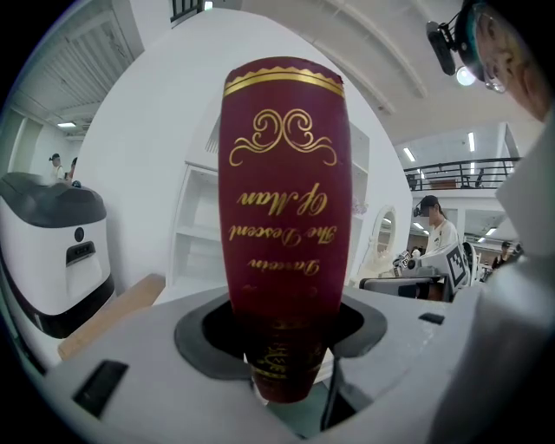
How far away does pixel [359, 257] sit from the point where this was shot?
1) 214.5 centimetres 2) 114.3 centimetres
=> 2
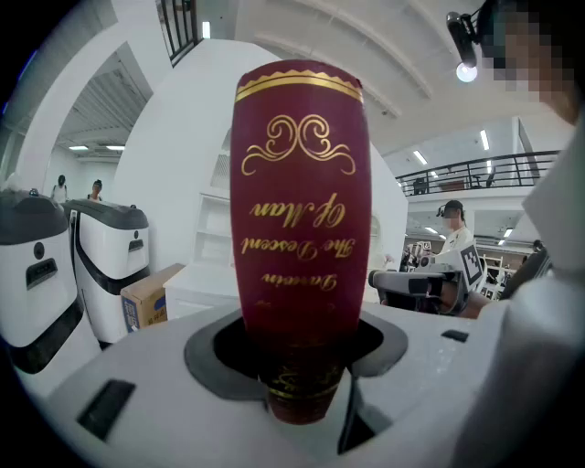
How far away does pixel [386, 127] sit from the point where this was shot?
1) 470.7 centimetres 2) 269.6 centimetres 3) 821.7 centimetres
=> 2
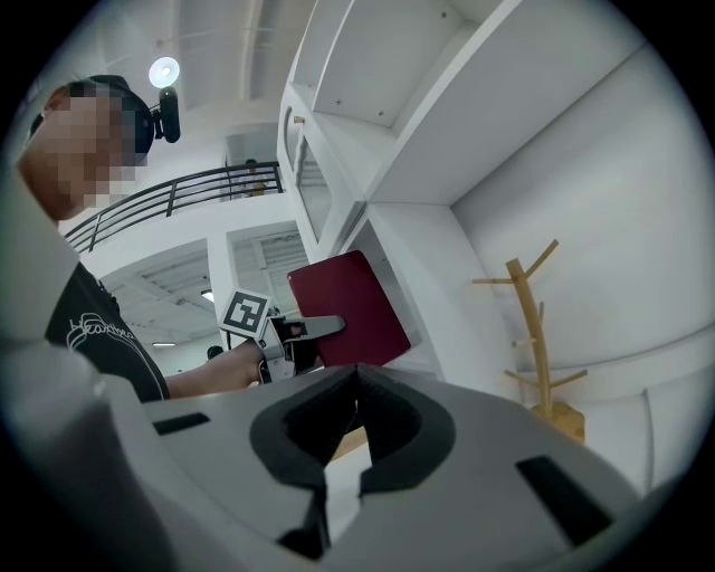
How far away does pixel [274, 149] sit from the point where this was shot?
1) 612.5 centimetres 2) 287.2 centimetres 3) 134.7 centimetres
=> 2
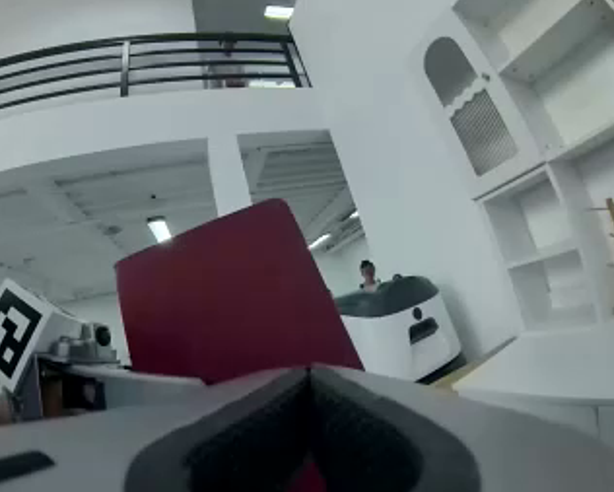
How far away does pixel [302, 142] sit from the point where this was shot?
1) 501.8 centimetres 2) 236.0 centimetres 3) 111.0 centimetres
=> 2
